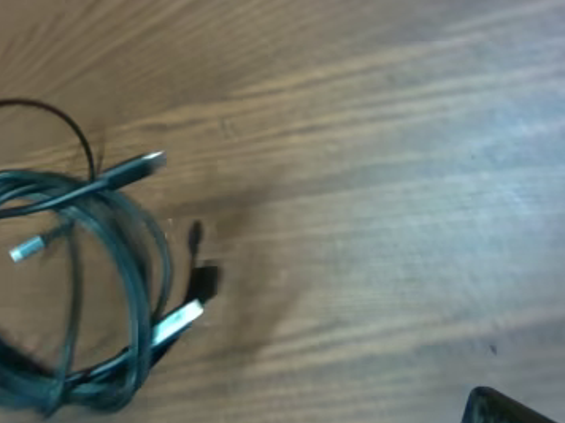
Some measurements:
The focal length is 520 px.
**Range to the surface at [335, 122]? Use meters.**
roughly 0.337 meters

**please estimate depth for the surface at [108, 306]
Use meters.**
roughly 0.397 meters

**Range to the surface at [499, 182]? Use meters.**
roughly 0.299 meters

**Is it the surface at [215, 122] or the surface at [545, 60] that's farther from the camera?**
the surface at [215, 122]

**What is the distance between the camera and the surface at [42, 146]? Use meters.**
roughly 0.438 meters

